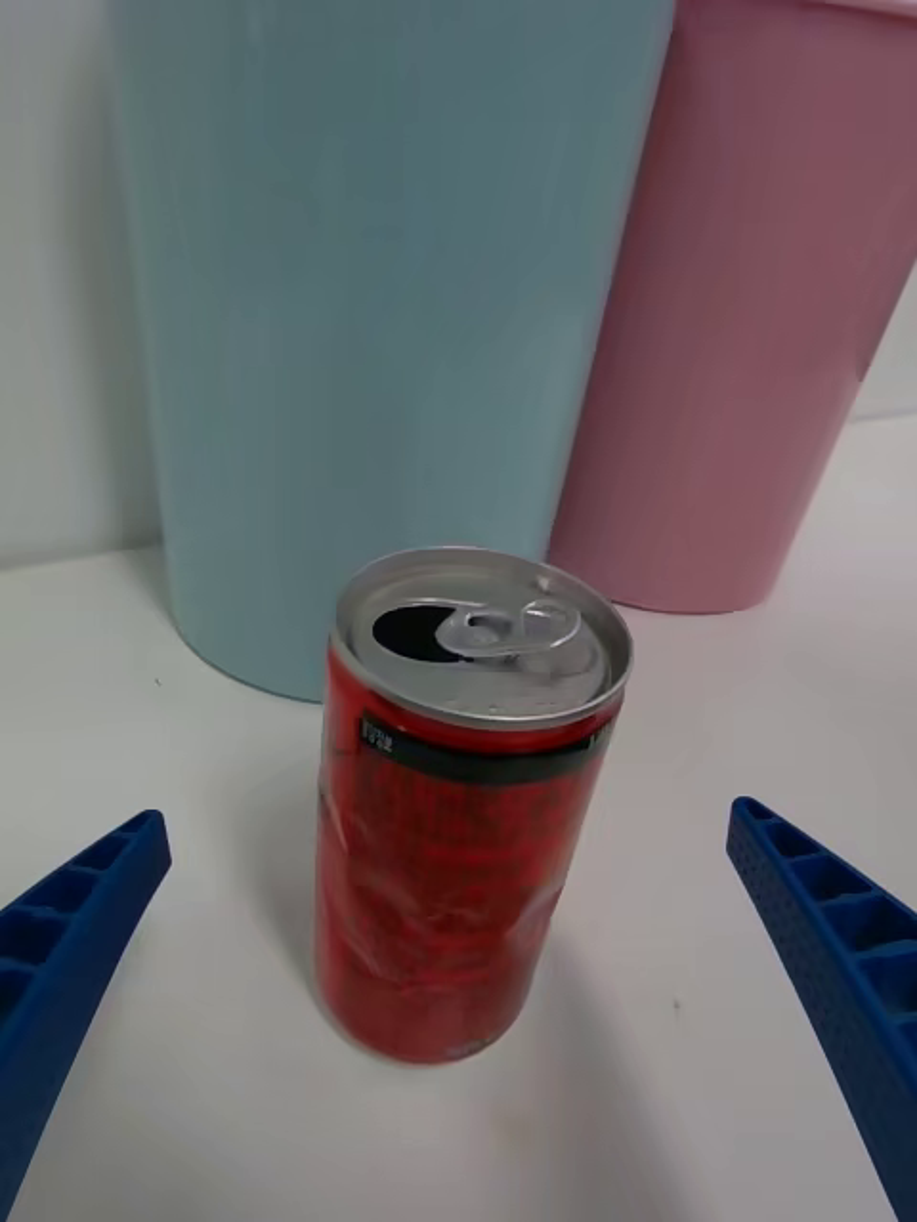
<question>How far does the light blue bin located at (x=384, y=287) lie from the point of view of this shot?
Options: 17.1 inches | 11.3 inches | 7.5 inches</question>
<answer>7.5 inches</answer>
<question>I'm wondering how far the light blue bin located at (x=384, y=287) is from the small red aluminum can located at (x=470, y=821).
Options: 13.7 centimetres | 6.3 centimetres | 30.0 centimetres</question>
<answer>13.7 centimetres</answer>
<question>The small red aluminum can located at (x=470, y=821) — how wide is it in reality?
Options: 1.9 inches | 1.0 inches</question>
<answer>1.9 inches</answer>
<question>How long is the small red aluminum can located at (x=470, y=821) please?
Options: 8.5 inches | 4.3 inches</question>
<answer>4.3 inches</answer>
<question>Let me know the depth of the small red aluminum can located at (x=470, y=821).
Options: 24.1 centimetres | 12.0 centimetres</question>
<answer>12.0 centimetres</answer>
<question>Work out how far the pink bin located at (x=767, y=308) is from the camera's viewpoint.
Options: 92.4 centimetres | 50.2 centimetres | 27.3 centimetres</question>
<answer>27.3 centimetres</answer>
